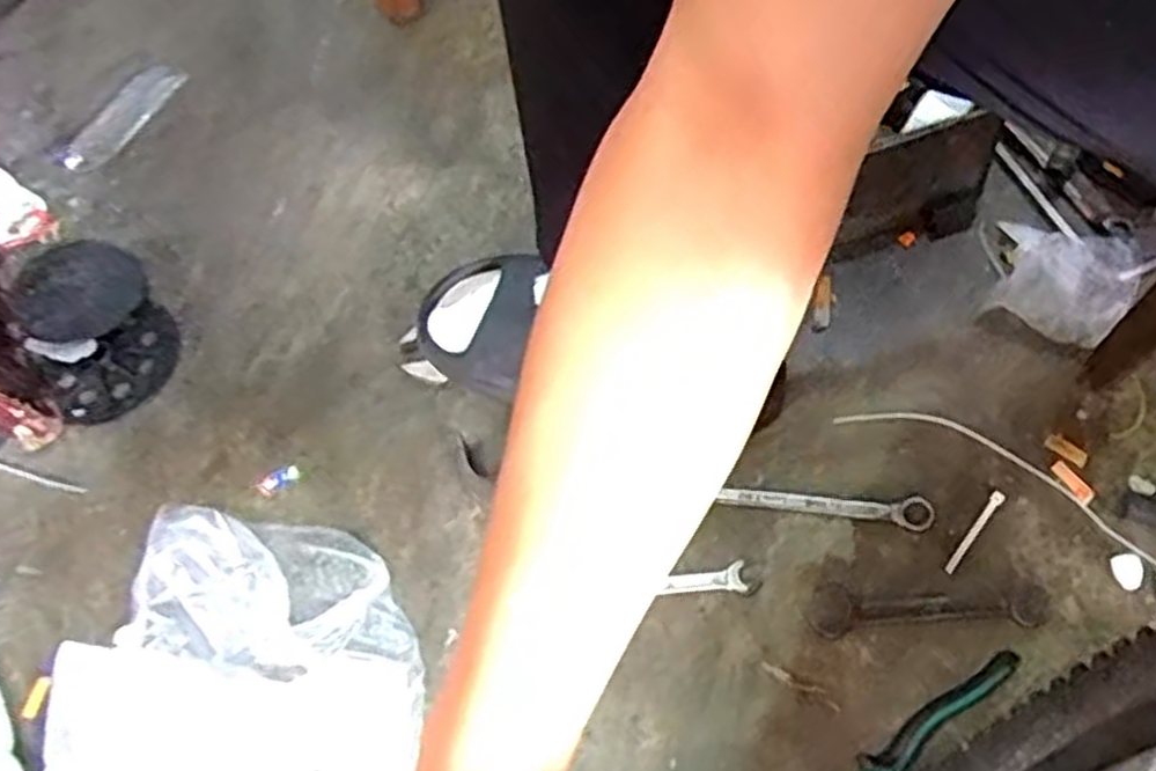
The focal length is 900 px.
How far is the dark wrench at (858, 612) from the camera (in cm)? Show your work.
Edge pixels: (807, 610), (1046, 610)
Physical span across the line of sight ~ 16.9 cm
Span in pixels = 1046 - 807 = 239 px
Depth = focal length * physical span / span in pixels = 900 * 16.9 / 239 = 63.6 cm
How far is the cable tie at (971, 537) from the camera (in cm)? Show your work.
Edge pixels: (1001, 492), (944, 572)
Physical span across the line of sight ~ 7.3 cm
Span in pixels = sqrt((1001 - 944)**2 + (572 - 492)**2) = 98 px
Depth = focal length * physical span / span in pixels = 900 * 7.3 / 98 = 67.0 cm
